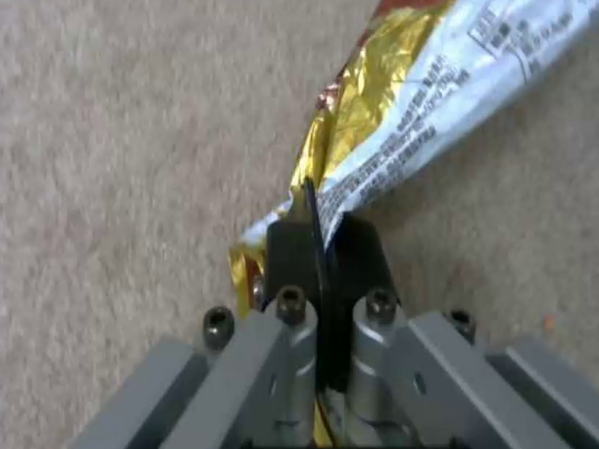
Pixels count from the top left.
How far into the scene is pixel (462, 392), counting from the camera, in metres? 0.067 metres
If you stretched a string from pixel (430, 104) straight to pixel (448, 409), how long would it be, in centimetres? 7.5 centimetres
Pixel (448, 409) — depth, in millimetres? 71 millimetres
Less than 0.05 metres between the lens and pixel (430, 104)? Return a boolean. False
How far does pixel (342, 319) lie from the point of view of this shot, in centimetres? 10.0 centimetres
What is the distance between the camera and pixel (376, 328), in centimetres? 9.3 centimetres
